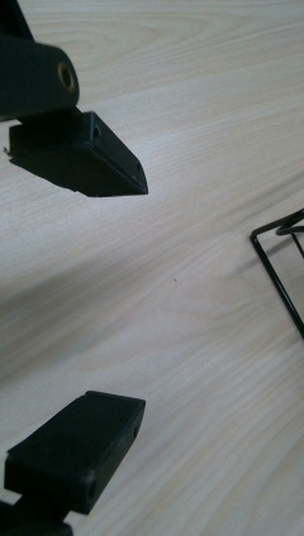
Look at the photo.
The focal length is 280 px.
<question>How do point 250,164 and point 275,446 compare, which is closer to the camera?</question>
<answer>Point 275,446</answer>
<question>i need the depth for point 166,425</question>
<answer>6.0 inches</answer>
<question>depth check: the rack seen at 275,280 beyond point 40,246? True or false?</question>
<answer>True</answer>
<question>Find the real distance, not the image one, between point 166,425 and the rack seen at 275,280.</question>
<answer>4.5 inches</answer>
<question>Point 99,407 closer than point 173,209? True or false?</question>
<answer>True</answer>
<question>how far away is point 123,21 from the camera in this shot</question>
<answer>7.1 inches</answer>
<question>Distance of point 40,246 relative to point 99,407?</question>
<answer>3.5 inches</answer>
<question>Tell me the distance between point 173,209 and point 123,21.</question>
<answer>5.2 inches</answer>
